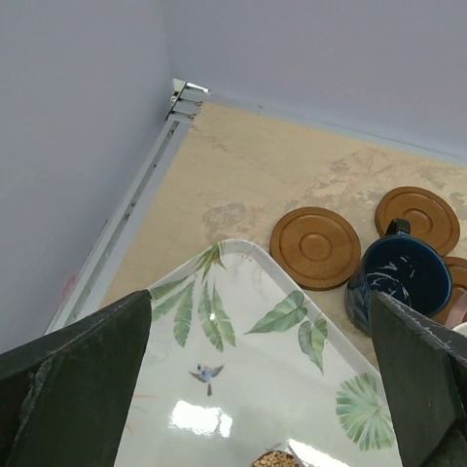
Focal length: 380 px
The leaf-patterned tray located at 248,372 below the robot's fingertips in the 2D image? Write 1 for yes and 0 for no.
1.
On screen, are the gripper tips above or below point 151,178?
The gripper tips appear below point 151,178 in the photo.
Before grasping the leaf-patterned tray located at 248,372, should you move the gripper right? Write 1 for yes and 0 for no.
0
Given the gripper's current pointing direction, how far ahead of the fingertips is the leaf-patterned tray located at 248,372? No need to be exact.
In the pointing direction, the distance still to close between the jaws and the leaf-patterned tray located at 248,372 is 7 centimeters.
